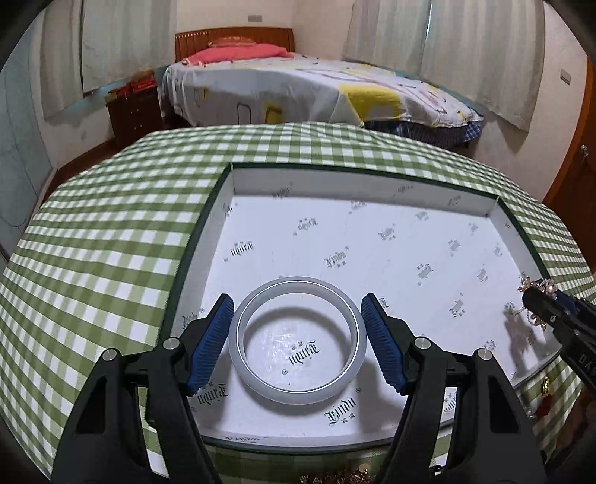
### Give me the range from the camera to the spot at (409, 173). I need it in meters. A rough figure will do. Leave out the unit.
0.27

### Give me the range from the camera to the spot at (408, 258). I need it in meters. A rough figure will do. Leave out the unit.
0.18

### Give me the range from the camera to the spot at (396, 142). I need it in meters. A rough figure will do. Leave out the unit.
0.40

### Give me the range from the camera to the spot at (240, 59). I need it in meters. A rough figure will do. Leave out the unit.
1.37

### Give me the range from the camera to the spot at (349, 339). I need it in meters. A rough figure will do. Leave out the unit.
0.13

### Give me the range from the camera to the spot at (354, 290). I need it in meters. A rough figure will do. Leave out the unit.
0.15

